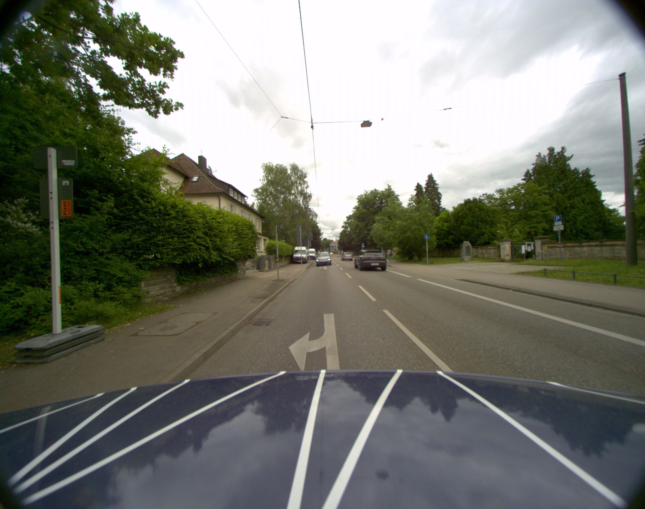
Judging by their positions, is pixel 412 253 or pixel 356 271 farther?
pixel 412 253

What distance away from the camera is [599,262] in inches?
509

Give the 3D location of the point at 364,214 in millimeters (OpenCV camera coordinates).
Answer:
(10150, -10703, 56410)

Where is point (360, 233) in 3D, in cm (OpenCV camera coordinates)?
(953, -613, 5811)

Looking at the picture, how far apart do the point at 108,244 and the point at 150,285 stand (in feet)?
5.28

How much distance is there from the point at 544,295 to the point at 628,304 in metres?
1.52

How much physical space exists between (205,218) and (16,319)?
17.0 ft

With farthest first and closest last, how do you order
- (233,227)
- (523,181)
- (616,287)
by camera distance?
(523,181) → (233,227) → (616,287)

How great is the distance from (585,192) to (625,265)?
46.7 m

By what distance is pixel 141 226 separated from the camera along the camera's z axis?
20.4ft

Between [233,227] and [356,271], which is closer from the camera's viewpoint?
[233,227]

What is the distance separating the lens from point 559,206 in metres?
40.7

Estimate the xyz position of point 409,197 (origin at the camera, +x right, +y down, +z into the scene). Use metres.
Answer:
(9.69, -6.73, 25.52)

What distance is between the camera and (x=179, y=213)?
7122 millimetres

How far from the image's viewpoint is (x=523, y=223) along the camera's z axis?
144 ft

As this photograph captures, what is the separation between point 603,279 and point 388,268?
9372 mm

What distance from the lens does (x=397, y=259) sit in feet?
97.7

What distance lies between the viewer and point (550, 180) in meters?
43.1

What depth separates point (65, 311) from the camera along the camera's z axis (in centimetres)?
454

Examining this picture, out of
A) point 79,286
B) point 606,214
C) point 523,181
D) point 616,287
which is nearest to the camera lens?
point 79,286

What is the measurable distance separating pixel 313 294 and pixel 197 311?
4192mm

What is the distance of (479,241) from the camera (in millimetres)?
24961
